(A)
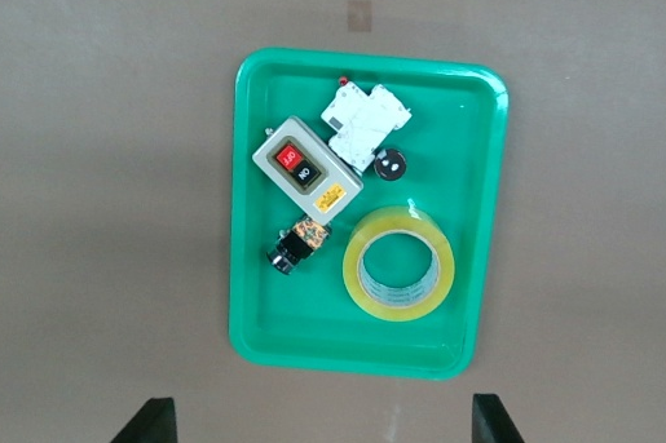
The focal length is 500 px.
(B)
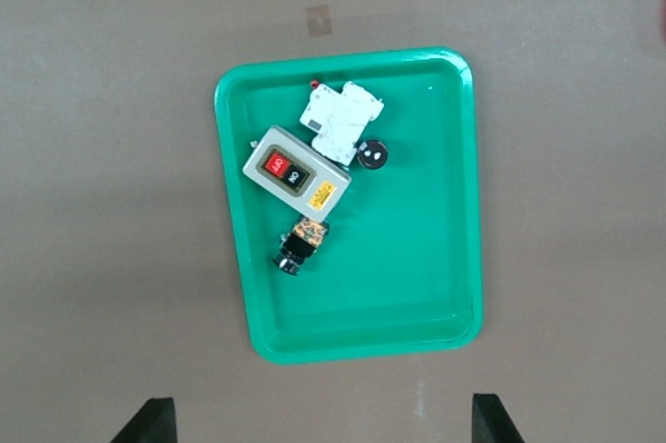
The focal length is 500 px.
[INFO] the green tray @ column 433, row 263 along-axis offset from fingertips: 41 centimetres
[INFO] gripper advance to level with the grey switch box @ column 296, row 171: 34 centimetres
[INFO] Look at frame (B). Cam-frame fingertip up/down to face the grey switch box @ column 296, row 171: Up
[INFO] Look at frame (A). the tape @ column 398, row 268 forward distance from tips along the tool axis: 38 centimetres
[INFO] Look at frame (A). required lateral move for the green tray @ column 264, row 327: Left
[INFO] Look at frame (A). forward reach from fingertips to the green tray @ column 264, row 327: 39 centimetres
